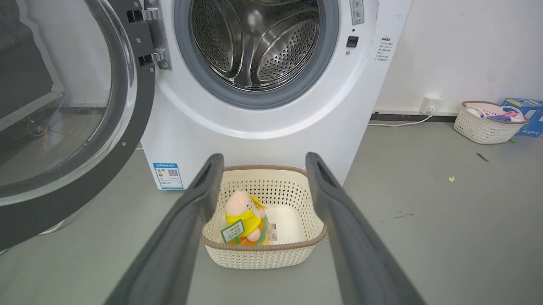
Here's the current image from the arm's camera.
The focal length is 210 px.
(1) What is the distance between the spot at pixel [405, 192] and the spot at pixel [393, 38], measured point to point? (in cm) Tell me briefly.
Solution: The spot at pixel [405, 192] and the spot at pixel [393, 38] are 57.2 centimeters apart.
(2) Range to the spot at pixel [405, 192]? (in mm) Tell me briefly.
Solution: The spot at pixel [405, 192] lies at roughly 754 millimeters from the camera.
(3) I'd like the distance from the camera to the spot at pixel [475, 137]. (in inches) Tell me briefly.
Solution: The spot at pixel [475, 137] is at a depth of 41.1 inches.
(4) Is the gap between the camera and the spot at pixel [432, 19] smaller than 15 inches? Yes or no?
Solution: No.
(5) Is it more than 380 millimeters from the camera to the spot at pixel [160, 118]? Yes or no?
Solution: Yes.
